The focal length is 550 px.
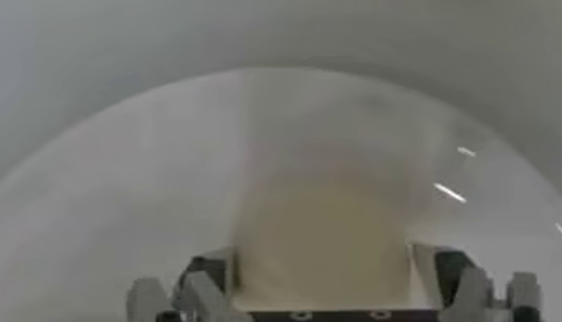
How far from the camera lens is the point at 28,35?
22.5 centimetres

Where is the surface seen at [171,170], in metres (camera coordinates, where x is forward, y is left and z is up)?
(0.221, 0.044, -0.004)

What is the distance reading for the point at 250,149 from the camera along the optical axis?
22.3 cm

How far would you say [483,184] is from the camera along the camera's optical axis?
22.9cm

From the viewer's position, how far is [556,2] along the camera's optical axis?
0.247 metres

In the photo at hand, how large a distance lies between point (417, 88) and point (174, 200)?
0.117 meters

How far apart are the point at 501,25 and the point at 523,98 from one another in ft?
0.116

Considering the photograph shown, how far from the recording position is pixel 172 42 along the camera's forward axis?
9.09 inches

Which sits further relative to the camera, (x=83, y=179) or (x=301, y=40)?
(x=301, y=40)

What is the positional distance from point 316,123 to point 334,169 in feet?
0.072

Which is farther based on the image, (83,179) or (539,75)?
(539,75)

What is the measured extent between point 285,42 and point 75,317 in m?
0.144

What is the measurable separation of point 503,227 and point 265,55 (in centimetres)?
12.7

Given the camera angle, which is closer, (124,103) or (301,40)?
(124,103)

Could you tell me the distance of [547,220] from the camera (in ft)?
0.752

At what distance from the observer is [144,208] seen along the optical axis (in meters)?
0.225

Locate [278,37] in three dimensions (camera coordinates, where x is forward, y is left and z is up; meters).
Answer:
(0.235, 0.001, 0.054)

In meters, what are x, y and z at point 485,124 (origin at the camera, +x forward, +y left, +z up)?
(0.249, -0.095, 0.017)

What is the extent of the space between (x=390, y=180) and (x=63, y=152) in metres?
0.131

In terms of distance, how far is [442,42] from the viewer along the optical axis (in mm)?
243

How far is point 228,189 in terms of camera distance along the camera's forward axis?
0.228 metres
